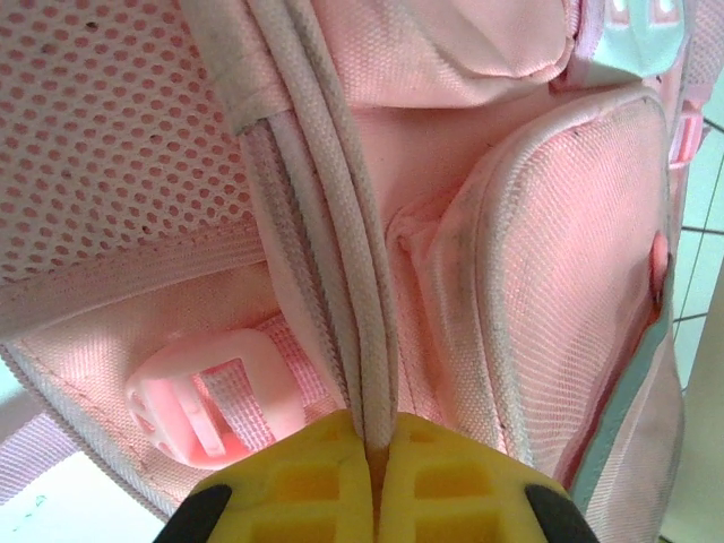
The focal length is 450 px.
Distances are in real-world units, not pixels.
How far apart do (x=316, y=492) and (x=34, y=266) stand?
7.4 cm

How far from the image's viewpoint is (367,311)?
0.078 metres

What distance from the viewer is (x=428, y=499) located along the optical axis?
6.2 centimetres

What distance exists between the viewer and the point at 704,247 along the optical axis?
49.2 centimetres

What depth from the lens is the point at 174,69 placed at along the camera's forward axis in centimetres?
9.0

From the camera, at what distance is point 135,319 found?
0.339 ft

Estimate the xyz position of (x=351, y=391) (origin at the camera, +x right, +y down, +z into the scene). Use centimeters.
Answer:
(-0.2, 2.1, 8.1)

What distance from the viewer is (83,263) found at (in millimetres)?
96

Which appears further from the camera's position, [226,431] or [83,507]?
[83,507]

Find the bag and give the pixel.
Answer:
(566, 260)

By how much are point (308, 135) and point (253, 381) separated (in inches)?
2.36

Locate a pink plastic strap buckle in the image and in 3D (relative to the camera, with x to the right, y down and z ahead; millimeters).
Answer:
(209,396), at (-35, 29, 105)

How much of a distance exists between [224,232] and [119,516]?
0.452 ft

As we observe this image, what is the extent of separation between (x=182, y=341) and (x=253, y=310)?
0.059 feet

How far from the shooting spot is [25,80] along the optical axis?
84mm

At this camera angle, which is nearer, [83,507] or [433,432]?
[433,432]

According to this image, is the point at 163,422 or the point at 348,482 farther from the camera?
the point at 163,422

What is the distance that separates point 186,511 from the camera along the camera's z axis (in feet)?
0.191

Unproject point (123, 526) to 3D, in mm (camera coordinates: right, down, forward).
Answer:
(-92, 98, 173)
